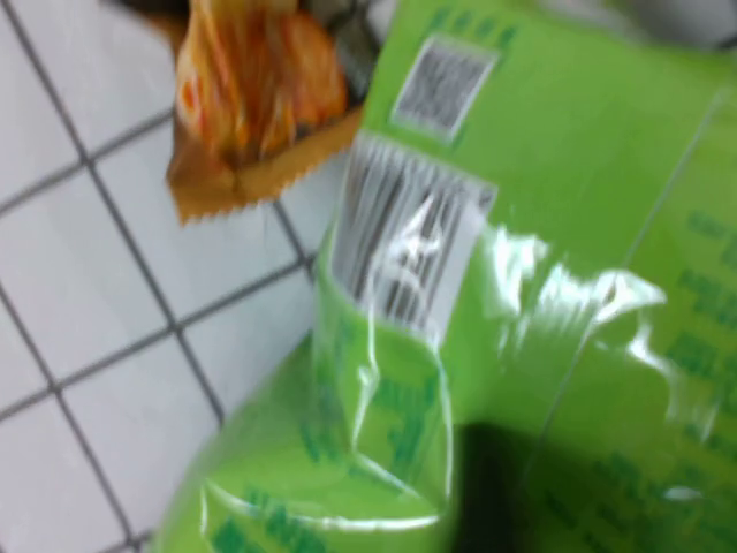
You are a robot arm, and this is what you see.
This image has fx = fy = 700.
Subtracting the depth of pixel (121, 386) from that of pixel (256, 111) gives -0.03 m.
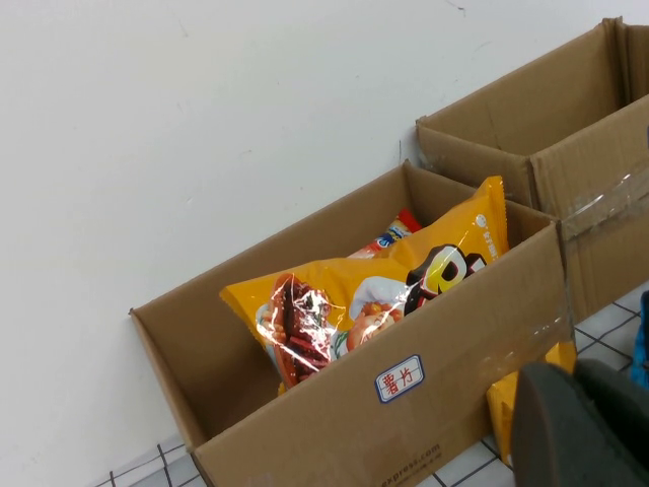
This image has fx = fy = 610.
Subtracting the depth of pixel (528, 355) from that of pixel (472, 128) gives 0.16 m.
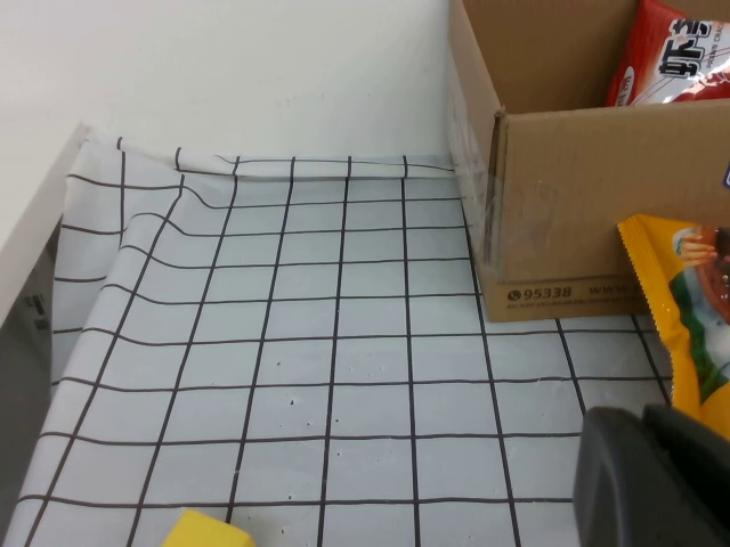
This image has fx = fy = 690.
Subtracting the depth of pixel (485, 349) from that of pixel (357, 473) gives -0.07 m.
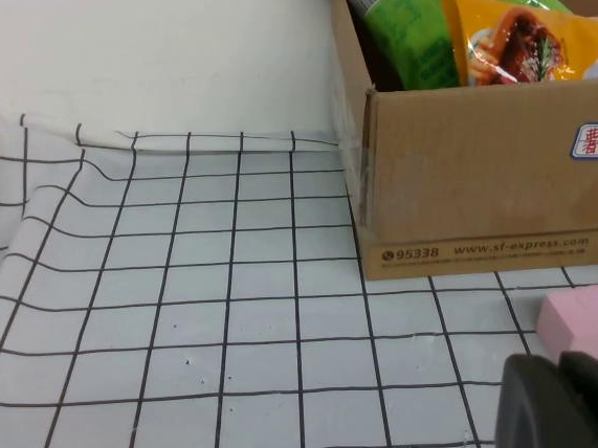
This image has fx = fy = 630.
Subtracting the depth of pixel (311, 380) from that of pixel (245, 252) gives 0.10 m.
